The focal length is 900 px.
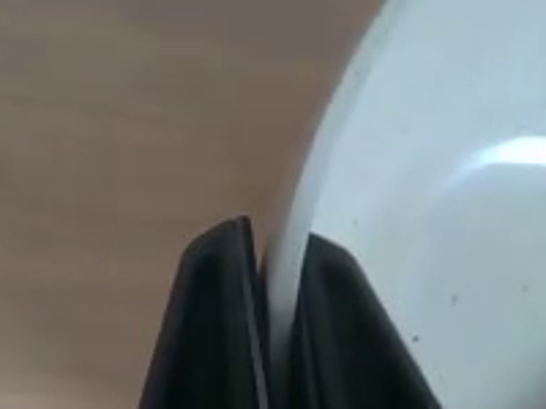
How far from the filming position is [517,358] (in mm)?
169

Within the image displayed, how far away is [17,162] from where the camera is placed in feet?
0.609

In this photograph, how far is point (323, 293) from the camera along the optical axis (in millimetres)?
101

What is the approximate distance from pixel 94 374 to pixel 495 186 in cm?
8.8

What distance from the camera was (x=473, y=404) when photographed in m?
0.167

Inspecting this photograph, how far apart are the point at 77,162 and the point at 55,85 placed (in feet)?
0.059

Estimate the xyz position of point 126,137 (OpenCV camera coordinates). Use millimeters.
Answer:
(-33, -15, 199)

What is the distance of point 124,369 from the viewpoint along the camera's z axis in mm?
184

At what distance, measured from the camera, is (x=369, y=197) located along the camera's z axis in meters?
0.151

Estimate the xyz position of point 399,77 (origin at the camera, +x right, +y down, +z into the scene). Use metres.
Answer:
(0.019, -0.019, 0.141)

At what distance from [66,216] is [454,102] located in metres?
0.083

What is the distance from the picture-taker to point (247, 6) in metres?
0.226

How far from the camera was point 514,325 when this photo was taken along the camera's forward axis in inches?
6.66

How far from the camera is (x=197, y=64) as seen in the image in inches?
8.42

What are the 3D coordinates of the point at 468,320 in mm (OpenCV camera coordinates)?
(36, 22, 166)
